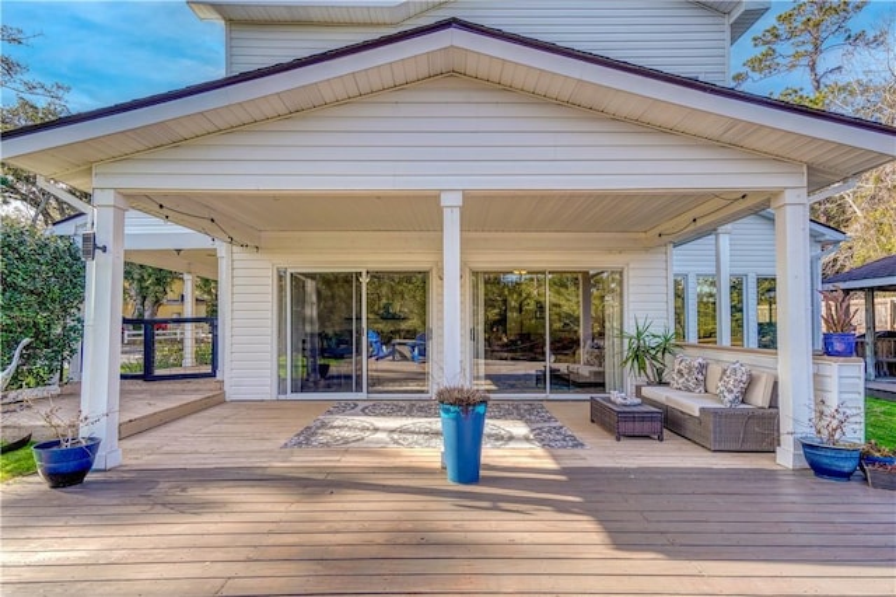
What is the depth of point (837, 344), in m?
4.383
